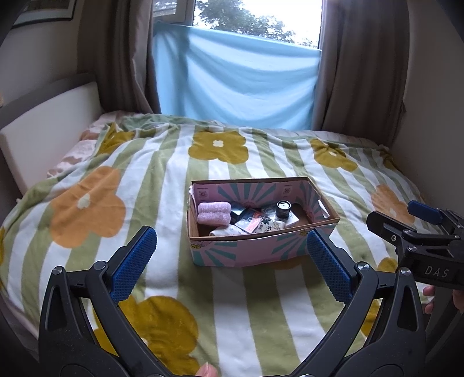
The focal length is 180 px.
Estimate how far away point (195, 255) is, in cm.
31.7
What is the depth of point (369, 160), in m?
0.82
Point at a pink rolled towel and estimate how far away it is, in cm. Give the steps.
Position in the image: (214, 213)
Edge pixels: (197, 214), (230, 214)
Apparent span = 230 − 197 = 33 px
True span ≈ 7.4 cm
Distance from the camera = focal length × true span / apparent span = 180 × 7.4 / 33 = 40.4 cm
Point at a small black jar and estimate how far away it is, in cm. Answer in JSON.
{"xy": [283, 208], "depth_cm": 42.0}
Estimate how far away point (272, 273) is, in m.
0.35
